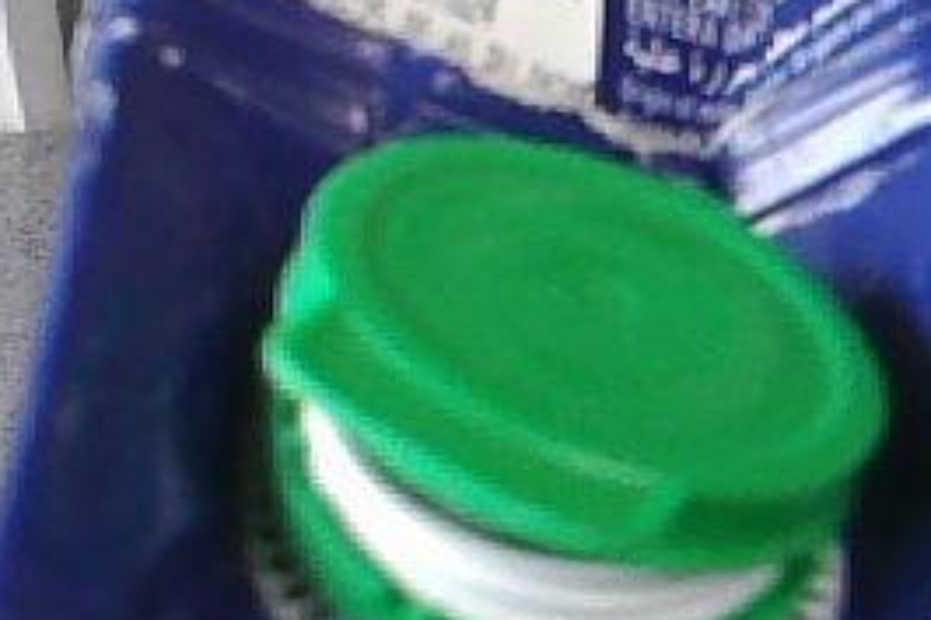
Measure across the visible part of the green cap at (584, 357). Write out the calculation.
Actual span ≈ 2.9 cm
Edge pixels: (293, 260), (871, 453)
Span in the image = sqrt((871 - 293)^2 + (453 - 260)^2) = 609 px
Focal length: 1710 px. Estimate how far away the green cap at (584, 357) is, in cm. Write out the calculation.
Distance = focal length * actual span / span in the image = 1710 * 2.9 / 609 = 8.1 cm
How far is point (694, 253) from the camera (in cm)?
9.0
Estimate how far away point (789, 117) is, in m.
0.108
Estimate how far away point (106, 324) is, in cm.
8.6
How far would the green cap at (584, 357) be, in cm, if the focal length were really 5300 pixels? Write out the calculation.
Distance = focal length * actual span / span in the image = 5300 * 2.9 / 609 = 25.2 cm
